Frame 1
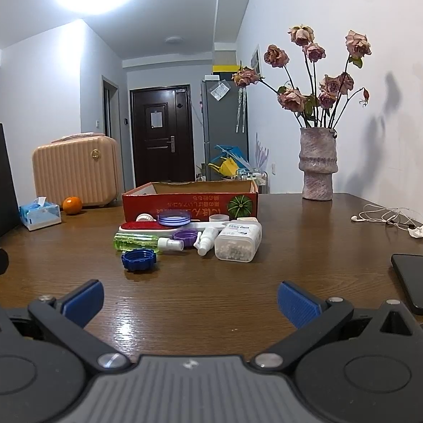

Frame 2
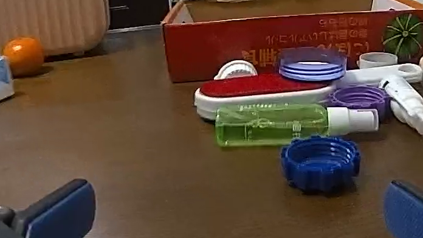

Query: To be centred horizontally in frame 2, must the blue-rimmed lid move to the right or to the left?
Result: left
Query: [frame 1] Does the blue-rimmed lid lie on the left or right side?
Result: left
